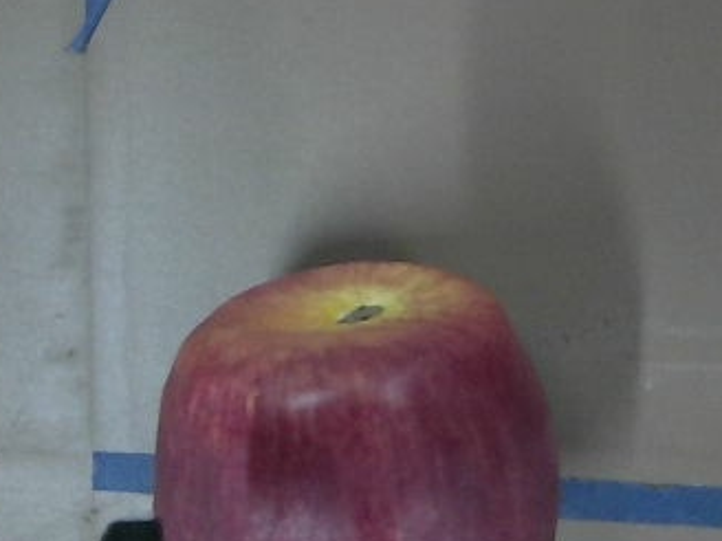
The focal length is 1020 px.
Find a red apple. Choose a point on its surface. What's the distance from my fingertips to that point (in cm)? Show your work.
Where the fingertips would meet: pixel (470, 538), depth ~ 16.0 cm
Red apple: pixel (357, 447), depth ~ 16.7 cm
Ahead = object depth - fingertip depth = 16.7 - 16.0 = 0.7 cm
Right of the fingertips ~ -1.8 cm
Down from the fingertips ~ -1.2 cm
Total distance = sqrt(ahead**2 + right**2 + down**2) = sqrt(0.7**2 + (-1.8)**2 + (-1.2)**2) = 2.3 cm
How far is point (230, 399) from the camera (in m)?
0.175
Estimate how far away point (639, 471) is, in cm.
23.0
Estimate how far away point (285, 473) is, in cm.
16.7
